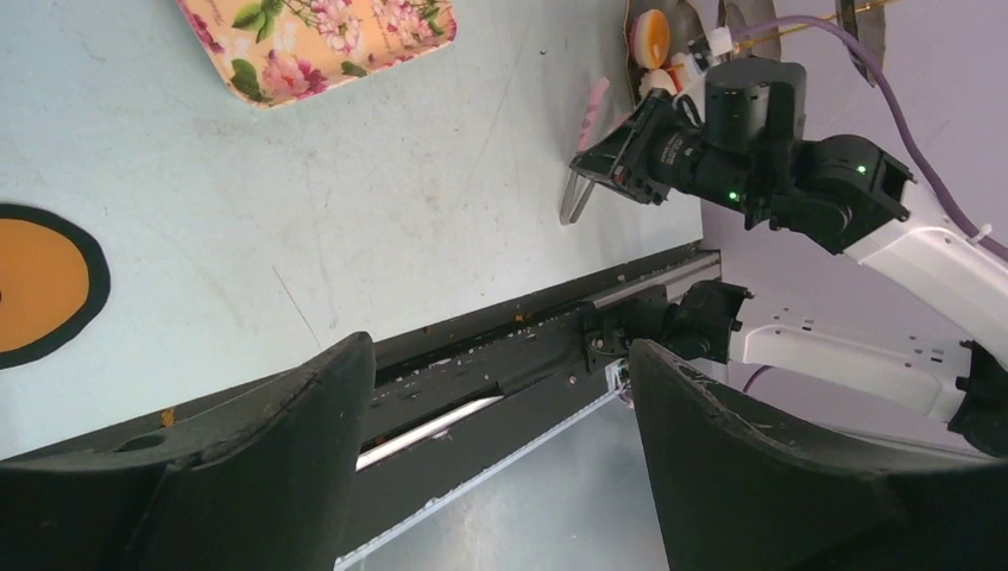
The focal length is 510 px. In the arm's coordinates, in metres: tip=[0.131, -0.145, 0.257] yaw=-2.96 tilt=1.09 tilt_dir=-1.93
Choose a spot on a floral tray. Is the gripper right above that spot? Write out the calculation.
Floral tray: at (288, 48)
Going straight down, the gripper lands at: (226, 309)
Gap right in the image ~ 0.040 m
Gap up in the image ~ 0.180 m
Image right, in the arm's axes = (cos(yaw), sin(yaw)) = (cos(-2.96), sin(-2.96)) = (-0.984, -0.181)
Image up, in the arm's axes = (-sin(yaw), cos(yaw)) = (0.181, -0.984)
Move = gap right * image right + gap up * image up = 0.040 * (-0.984, -0.181) + 0.180 * (0.181, -0.984) = (-0.007, -0.184) m
New position = tip + move = (0.131, -0.145) + (-0.007, -0.184) = (0.124, -0.329) m
Distance to move = sqrt((-0.007)**2 + (-0.184)**2) = 0.184 m
Lined up (within 0.02 m)? 0.184 >= 0.02, so no
